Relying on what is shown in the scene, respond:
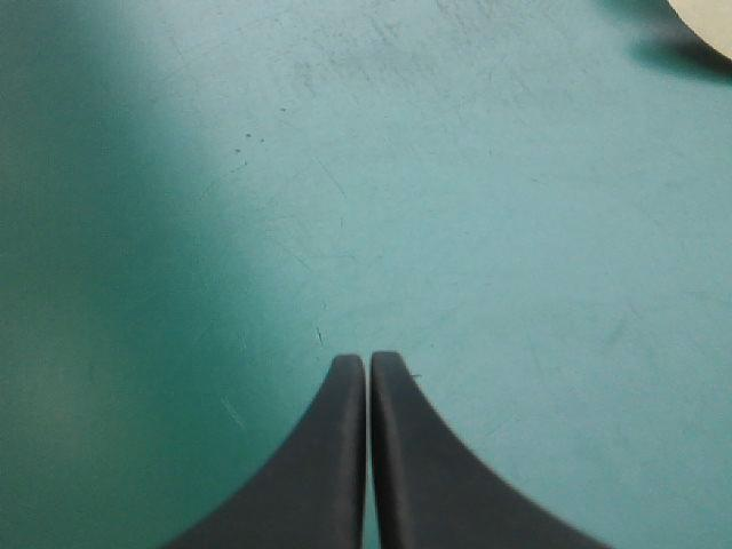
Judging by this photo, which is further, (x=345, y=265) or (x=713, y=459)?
(x=345, y=265)

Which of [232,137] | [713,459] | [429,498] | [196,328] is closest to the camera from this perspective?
[429,498]

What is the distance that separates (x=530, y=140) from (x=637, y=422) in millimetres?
164

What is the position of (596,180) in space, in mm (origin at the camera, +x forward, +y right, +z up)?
(312, 129, 36)

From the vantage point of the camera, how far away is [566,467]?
0.237 m

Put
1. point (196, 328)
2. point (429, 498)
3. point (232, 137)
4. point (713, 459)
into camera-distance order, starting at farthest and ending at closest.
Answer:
point (232, 137) > point (196, 328) > point (713, 459) > point (429, 498)

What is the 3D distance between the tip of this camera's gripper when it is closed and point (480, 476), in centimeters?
4.9

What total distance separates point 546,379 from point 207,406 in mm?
157

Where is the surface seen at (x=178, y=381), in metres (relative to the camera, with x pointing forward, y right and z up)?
(0.275, -0.088, -0.065)

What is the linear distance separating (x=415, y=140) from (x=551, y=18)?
0.452 feet

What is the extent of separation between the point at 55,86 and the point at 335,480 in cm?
41.6

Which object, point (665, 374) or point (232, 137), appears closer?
point (665, 374)

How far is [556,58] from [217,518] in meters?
0.364

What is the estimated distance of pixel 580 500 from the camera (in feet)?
0.754

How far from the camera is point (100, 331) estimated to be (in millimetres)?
294

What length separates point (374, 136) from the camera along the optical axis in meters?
0.346

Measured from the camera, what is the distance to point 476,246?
29.7cm

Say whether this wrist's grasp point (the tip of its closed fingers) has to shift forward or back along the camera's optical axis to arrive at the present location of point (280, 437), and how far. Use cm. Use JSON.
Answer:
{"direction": "forward", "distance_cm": 13.7}

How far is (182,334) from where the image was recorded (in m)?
0.288

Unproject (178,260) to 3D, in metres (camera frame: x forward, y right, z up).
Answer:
(0.313, -0.101, -0.008)

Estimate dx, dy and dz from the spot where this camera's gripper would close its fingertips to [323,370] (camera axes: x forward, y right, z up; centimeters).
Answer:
(15.1, -2.0, -2.8)

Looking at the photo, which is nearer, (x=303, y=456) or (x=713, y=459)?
(x=303, y=456)

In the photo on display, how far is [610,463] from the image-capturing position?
0.773 ft

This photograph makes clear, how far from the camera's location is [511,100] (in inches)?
13.76

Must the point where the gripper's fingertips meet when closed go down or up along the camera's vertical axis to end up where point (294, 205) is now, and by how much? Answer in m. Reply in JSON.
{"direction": "up", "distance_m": 0.055}

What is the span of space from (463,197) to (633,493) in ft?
0.530

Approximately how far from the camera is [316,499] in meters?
0.068
